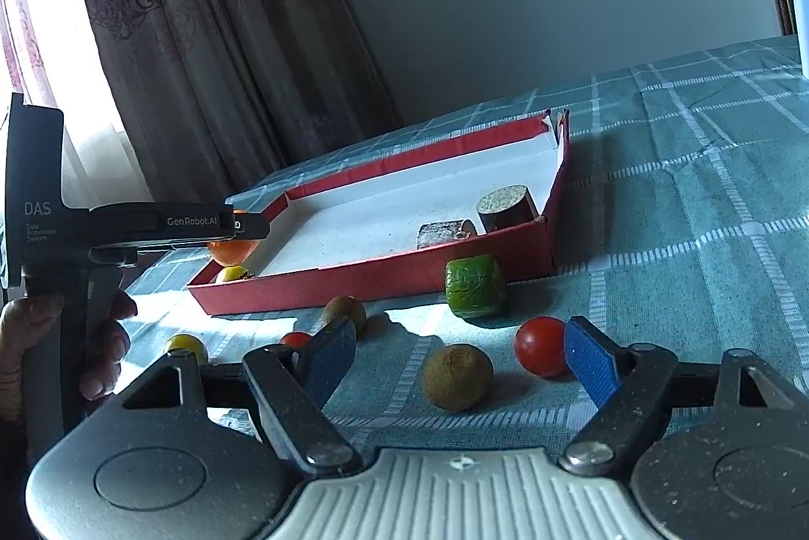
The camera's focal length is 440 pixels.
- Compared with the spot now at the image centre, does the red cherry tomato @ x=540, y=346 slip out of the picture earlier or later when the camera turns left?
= earlier
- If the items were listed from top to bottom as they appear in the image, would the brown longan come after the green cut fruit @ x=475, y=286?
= yes
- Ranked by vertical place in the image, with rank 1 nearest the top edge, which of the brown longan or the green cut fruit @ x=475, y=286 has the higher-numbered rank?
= the brown longan
